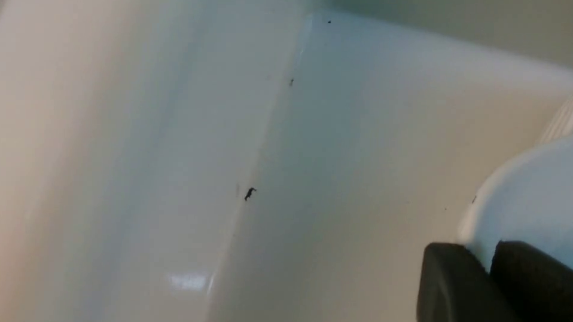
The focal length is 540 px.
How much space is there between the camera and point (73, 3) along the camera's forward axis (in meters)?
0.082

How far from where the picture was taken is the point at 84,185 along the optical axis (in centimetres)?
8.5

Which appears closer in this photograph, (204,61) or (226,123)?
(204,61)

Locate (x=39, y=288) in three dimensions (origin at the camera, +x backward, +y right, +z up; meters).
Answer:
(-0.080, -0.037, -0.019)

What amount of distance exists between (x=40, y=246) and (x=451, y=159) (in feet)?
0.585

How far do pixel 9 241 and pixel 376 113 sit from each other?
0.174 metres

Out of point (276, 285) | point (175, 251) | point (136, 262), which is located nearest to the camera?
point (136, 262)

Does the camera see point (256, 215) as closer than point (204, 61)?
No

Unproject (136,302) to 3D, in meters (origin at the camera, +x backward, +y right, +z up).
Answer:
(-0.125, -0.035, -0.033)

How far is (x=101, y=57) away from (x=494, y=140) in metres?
0.182

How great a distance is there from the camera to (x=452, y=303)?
9.6cm

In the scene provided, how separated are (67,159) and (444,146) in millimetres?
174

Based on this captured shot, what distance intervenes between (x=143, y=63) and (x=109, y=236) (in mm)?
33

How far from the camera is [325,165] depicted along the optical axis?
220 millimetres

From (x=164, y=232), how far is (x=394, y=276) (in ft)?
0.357

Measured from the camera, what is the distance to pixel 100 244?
9.6cm

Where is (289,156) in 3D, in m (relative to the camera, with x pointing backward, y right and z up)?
(-0.220, 0.001, 0.002)

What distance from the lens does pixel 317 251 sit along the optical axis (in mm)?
210

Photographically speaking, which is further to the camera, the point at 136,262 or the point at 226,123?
the point at 226,123

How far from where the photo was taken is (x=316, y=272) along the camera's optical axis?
0.208 meters

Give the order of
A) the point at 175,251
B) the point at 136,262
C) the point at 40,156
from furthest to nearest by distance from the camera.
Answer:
the point at 175,251 > the point at 136,262 > the point at 40,156

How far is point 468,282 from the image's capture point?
3.97 inches

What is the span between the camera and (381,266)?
0.210 m
